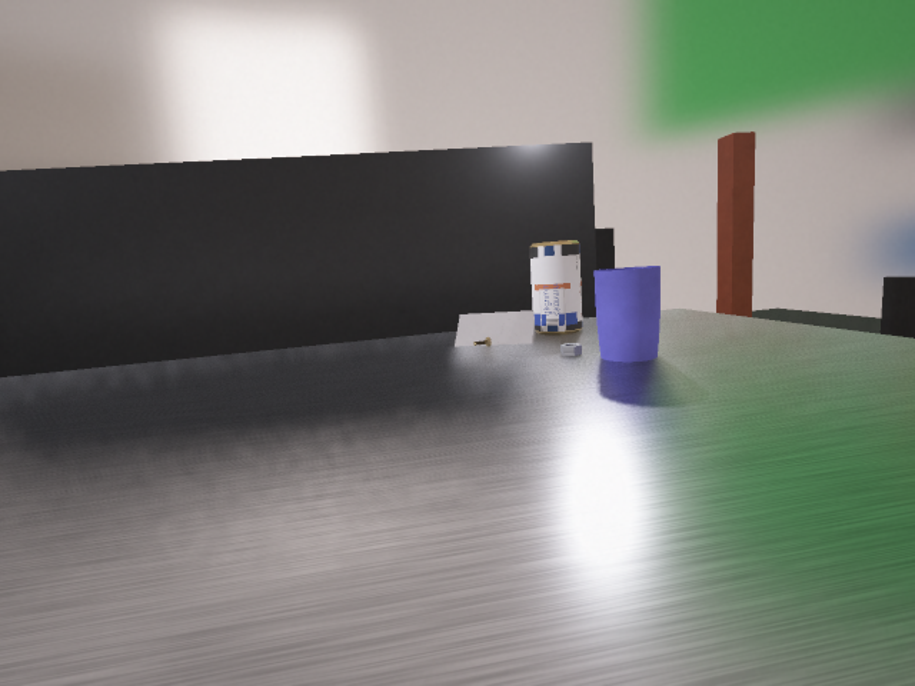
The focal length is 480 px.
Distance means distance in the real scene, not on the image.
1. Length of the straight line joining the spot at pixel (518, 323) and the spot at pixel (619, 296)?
189 mm
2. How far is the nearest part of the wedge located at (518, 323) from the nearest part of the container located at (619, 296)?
111 mm
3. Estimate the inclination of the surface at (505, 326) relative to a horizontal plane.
41 degrees
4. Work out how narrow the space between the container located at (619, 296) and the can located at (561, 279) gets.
131 mm
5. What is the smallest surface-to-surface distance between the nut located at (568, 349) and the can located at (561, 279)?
118 mm
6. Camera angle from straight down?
81 degrees
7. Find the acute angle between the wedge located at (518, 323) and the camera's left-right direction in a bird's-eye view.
14 degrees
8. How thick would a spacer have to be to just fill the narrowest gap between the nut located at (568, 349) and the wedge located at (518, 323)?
77 mm
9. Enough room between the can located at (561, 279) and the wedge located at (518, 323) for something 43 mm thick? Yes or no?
no
